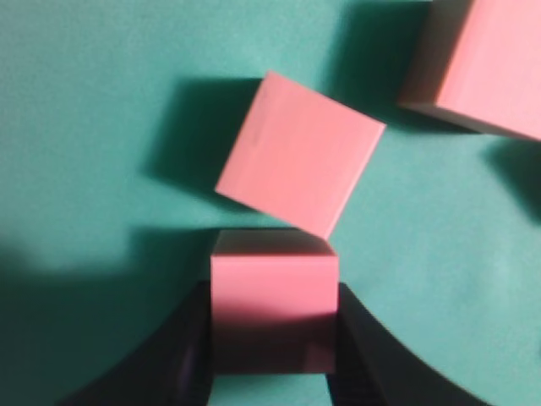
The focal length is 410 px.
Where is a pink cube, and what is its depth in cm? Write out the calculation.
Location: (303, 148)
Opposite edges: (271, 214), (326, 97)
Size in the image = √((326 - 271)² + (214 - 97)²) = 129 px
True size ≈ 3.0 cm
Distance from the camera = focal length × true size / size in the image = 410 × 3.0 / 129 = 9.5 cm
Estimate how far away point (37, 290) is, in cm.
13.3
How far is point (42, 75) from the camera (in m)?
0.12
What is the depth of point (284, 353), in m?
0.10
